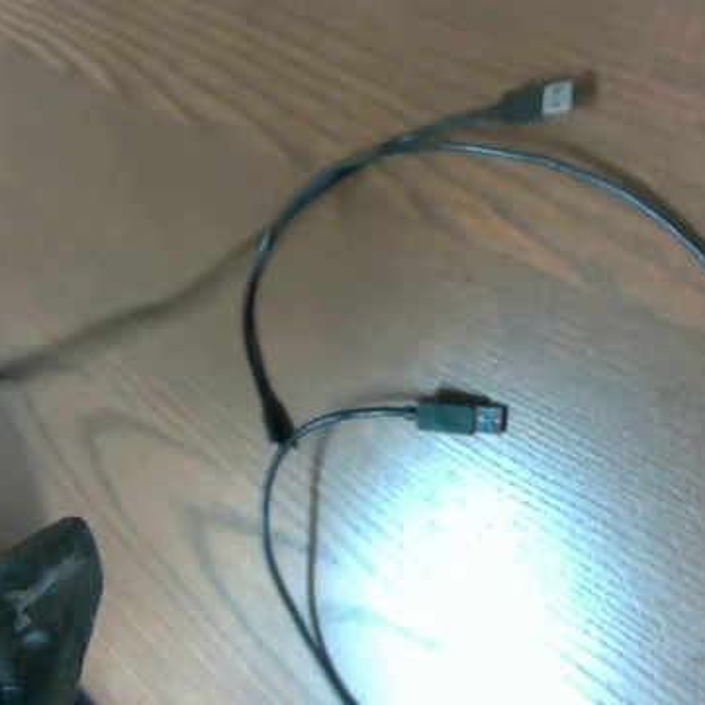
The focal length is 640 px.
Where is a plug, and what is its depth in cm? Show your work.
Position in the image: (541, 100)
Edges: (494, 111), (593, 89)
Apparent span = √((593 − 494)² + (111 − 89)²) = 101 px
Physical span ≈ 4.5 cm
Distance = focal length × physical span / apparent span = 640 × 4.5 / 101 = 28.5 cm
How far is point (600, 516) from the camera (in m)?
0.28
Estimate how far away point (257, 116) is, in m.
0.37
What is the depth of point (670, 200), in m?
0.26
